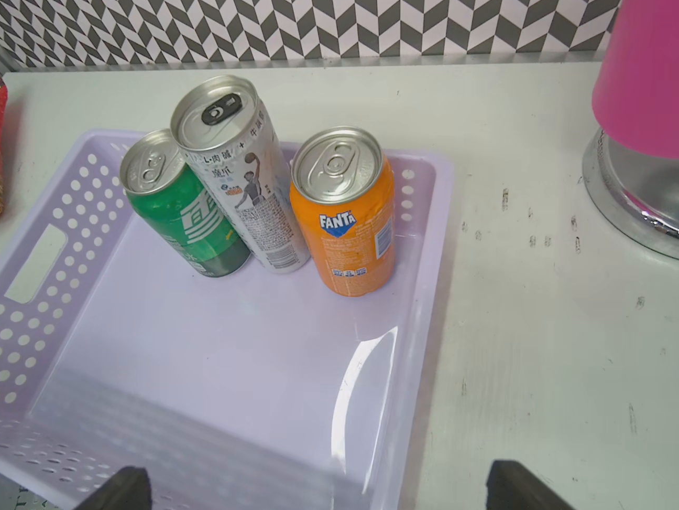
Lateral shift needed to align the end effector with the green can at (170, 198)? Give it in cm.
8.8 left

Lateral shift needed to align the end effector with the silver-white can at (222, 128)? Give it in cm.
4.3 left

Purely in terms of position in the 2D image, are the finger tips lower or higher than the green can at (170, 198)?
lower

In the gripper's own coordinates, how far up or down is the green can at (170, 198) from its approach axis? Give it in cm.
2.5 up

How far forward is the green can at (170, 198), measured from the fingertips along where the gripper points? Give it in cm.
17.1

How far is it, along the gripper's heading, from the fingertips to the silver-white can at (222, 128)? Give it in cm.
14.7

